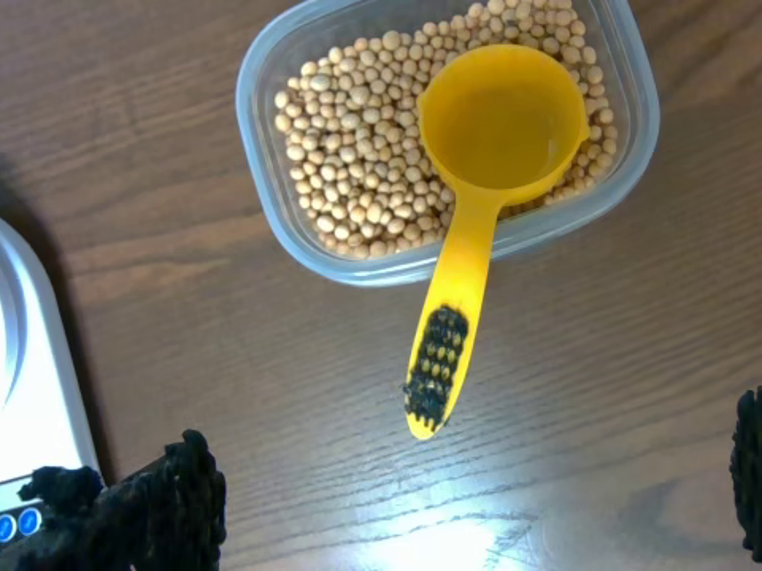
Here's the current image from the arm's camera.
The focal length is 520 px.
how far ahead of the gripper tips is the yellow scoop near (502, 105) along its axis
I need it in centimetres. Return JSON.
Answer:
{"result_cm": 15.6}
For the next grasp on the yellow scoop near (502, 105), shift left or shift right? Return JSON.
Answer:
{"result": "right"}
